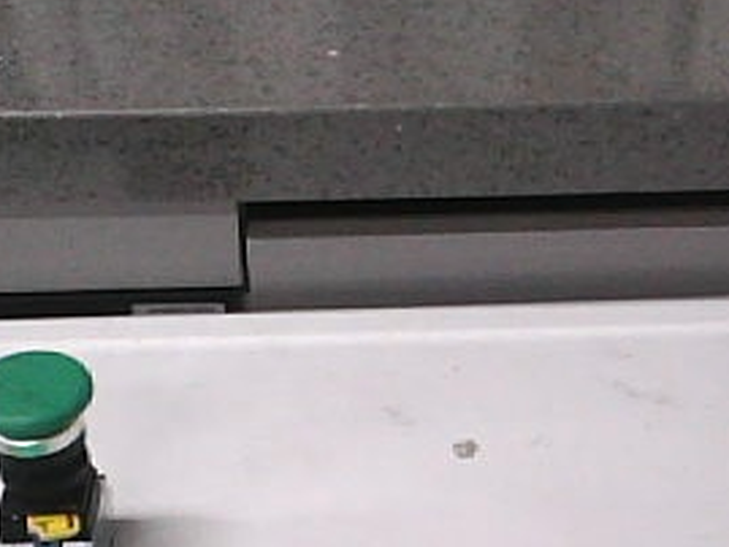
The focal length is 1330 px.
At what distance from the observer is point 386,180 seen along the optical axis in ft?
1.720

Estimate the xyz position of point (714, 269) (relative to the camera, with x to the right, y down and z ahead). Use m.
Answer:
(0.148, -0.001, 0.571)

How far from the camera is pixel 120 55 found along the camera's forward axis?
0.552 m

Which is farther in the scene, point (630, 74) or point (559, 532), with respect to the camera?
point (630, 74)

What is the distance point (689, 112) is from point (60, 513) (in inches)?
10.84

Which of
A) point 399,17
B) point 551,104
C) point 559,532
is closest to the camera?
point 559,532

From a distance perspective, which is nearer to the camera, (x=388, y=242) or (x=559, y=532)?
(x=559, y=532)

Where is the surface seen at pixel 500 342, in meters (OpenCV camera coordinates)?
(0.056, 0.028, 0.547)

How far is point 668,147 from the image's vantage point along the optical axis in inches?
20.49

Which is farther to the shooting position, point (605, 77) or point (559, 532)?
point (605, 77)

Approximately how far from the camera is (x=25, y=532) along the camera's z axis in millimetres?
412

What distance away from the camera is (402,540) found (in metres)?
0.451

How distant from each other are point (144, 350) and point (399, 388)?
0.353 feet

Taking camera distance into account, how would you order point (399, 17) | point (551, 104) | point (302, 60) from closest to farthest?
point (551, 104) < point (302, 60) < point (399, 17)

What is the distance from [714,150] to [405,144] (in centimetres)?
11.9

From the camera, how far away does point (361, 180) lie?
52.4 cm

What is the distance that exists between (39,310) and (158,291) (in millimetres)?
53

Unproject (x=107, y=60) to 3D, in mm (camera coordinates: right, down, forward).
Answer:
(-104, -85, 547)

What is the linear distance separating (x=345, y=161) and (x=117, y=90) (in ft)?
0.301

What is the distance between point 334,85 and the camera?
1.720 ft

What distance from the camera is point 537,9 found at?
58.7cm

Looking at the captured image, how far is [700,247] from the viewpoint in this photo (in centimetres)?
56.5

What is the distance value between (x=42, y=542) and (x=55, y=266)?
0.175m
